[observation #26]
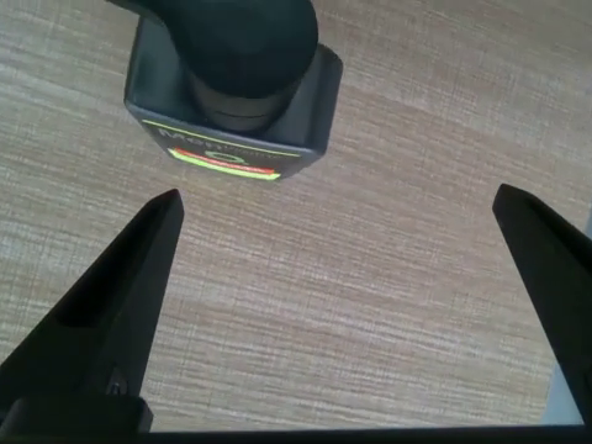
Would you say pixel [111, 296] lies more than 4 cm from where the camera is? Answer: Yes
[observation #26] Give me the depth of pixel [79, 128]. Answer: Roughly 20.5 cm.
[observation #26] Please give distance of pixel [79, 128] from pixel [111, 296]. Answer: Roughly 15.6 cm in a straight line.
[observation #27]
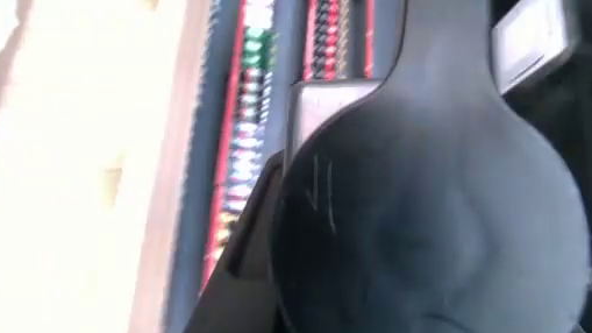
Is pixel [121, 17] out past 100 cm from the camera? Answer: No
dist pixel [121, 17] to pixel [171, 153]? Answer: Around 33.5 cm.
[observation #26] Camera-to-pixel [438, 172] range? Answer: I'd estimate 24.5 cm.
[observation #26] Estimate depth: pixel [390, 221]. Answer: 23.8 cm.
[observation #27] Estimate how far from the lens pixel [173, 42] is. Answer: It's about 45.5 cm away.
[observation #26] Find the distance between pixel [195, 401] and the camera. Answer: Its depth is about 21.6 cm.
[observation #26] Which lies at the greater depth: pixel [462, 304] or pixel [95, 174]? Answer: Pixel [462, 304] is further.
